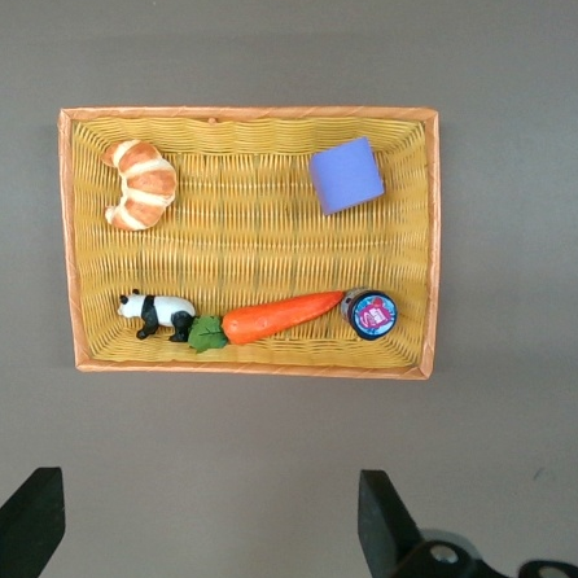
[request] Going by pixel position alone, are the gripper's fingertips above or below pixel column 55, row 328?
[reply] below
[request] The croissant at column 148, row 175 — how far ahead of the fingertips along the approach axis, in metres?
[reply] about 0.382m
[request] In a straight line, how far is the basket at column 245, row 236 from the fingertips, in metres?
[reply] about 0.444m
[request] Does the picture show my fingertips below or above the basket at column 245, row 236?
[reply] below
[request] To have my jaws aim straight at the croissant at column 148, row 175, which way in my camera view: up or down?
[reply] up
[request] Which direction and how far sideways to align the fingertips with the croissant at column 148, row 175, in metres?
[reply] left 0.090m
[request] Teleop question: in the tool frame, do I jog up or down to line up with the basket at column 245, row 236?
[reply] up
